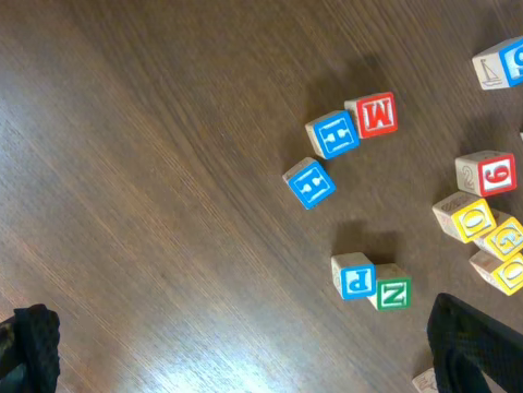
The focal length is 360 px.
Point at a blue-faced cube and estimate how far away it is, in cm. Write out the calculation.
Pixel: (332, 132)
Endpoints: (325, 116), (340, 153)
Span in pixels = √((340 − 325)² + (153 − 116)²) = 40 px
Real span ≈ 3.2 cm
Depth = focal length × real span ÷ span in pixels = 360 × 3.2 ÷ 40 = 28.8 cm
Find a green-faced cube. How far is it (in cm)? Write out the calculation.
Pixel: (390, 299)
Endpoints: (390, 264), (390, 310)
Span in pixels = 310 − 264 = 46 px
Real span ≈ 4.1 cm
Depth = focal length × real span ÷ span in pixels = 360 × 4.1 ÷ 46 = 32.1 cm
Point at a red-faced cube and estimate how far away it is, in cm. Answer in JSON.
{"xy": [487, 179], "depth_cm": 28.9}
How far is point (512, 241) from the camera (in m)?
0.300
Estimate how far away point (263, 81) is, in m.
0.300
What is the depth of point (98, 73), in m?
0.298
